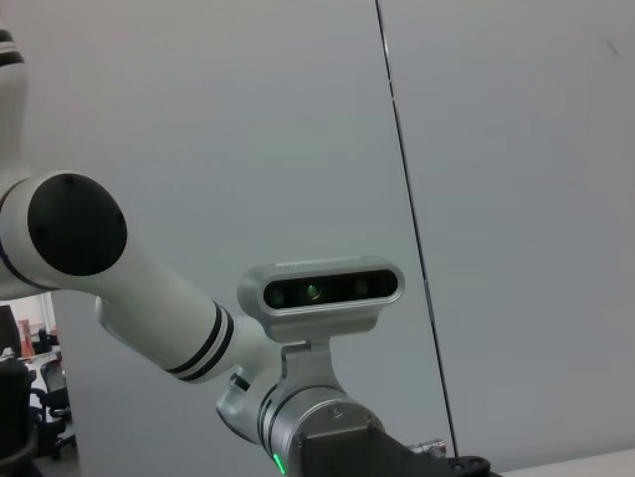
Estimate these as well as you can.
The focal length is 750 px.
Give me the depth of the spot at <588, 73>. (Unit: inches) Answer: That's 32.1 in.
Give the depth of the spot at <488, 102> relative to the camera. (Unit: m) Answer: Estimated at 0.821 m.
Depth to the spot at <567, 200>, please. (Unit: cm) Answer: The camera is 81.5 cm from the spot at <567, 200>.
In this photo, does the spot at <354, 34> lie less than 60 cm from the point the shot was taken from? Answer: nope
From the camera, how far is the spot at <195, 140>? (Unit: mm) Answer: Roughly 831 mm.
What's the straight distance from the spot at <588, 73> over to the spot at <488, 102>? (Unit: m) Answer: About 0.110 m apart.
